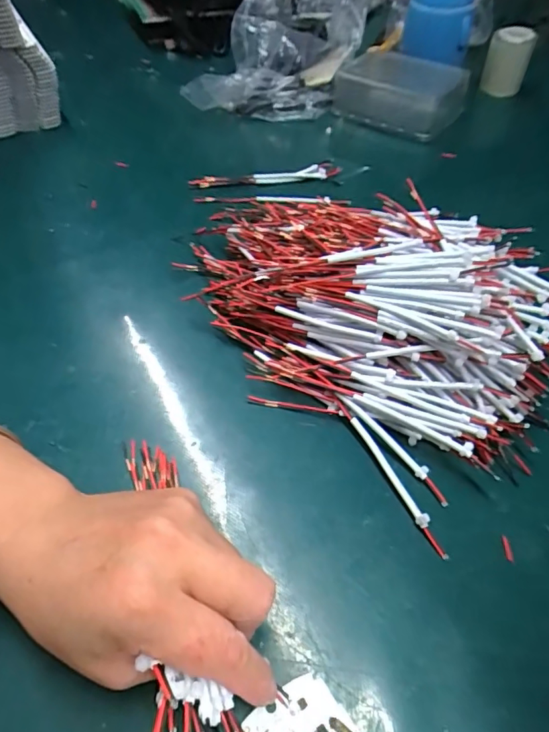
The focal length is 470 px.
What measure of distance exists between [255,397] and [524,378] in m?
0.172

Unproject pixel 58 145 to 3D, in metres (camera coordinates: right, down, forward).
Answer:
(-0.251, -0.255, 0.542)

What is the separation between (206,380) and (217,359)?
1.9cm

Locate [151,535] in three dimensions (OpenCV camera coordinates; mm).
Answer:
(-48, 66, 183)

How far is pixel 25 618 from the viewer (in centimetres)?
19.4

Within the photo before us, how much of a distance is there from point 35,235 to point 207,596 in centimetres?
36.8

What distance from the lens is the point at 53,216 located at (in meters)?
0.443

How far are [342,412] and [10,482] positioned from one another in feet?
0.623

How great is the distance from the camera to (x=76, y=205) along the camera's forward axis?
458mm

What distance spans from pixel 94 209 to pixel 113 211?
20mm

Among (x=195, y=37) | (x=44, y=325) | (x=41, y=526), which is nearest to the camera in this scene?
(x=41, y=526)

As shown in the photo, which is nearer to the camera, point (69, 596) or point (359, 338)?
point (69, 596)

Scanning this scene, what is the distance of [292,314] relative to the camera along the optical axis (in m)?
0.320

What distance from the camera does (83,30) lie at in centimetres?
86.8

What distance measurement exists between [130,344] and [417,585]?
250 mm

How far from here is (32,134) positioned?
54.3cm

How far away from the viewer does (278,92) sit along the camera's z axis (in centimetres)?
58.0

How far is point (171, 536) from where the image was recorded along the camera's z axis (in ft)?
0.601

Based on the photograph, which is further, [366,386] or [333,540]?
[366,386]

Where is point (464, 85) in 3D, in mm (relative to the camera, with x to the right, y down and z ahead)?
(236, -348, 580)

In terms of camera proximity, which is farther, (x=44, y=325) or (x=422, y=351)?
(x=44, y=325)

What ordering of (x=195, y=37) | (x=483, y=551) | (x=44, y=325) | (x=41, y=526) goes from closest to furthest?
(x=41, y=526)
(x=483, y=551)
(x=44, y=325)
(x=195, y=37)

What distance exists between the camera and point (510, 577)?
0.247 m
